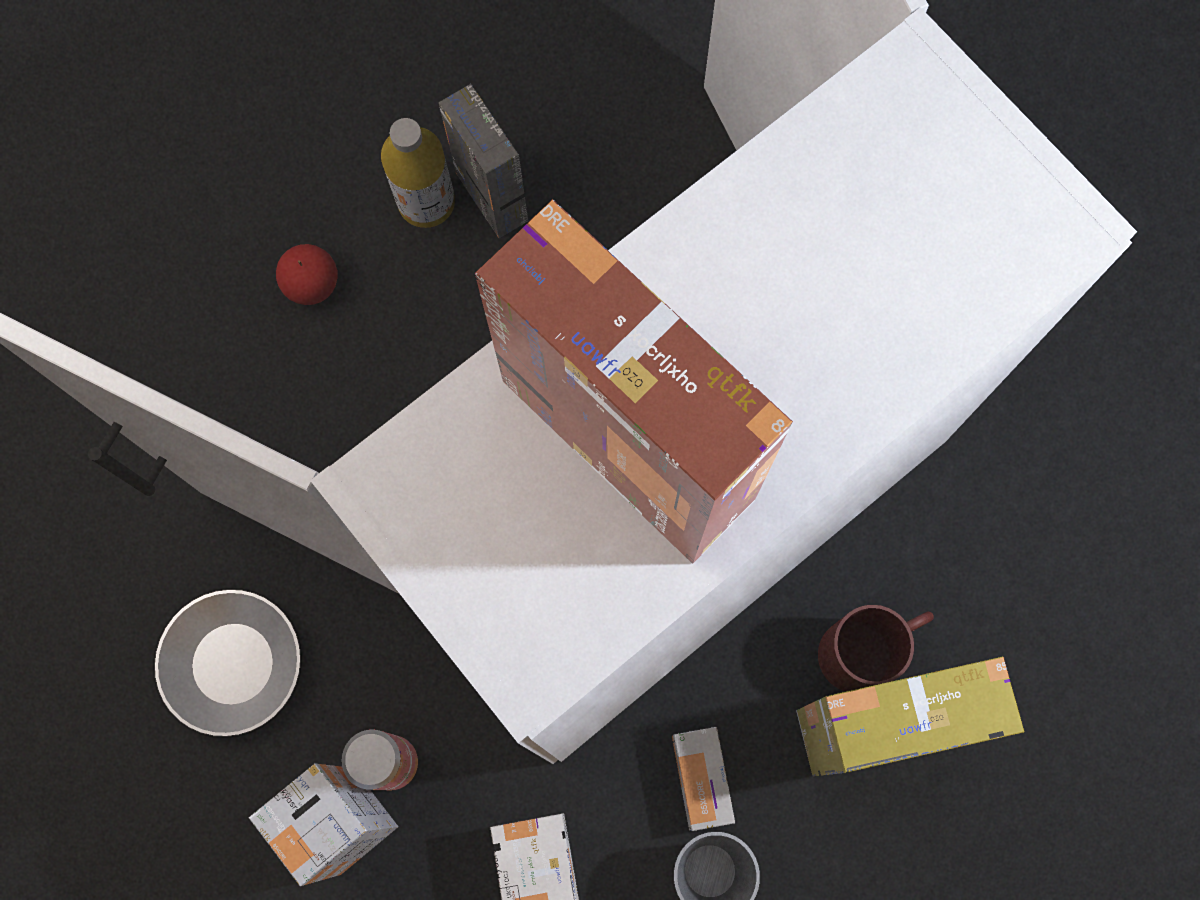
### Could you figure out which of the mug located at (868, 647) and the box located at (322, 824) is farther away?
mug

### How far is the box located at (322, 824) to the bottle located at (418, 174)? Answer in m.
0.63

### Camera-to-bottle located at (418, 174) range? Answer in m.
1.47

